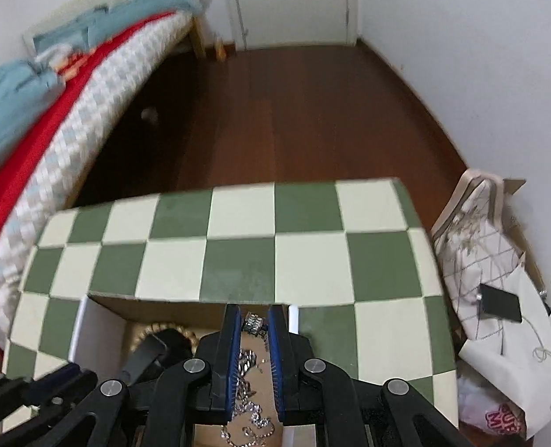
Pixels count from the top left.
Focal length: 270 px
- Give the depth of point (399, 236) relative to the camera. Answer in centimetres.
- 28.3 cm
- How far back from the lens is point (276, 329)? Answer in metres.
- 0.093 m
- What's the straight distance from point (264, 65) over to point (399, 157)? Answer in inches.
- 43.6 in
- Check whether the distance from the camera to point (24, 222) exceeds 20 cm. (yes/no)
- Yes
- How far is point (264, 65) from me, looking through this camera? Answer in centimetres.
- 156.9 cm
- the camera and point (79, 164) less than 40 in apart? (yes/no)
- Yes
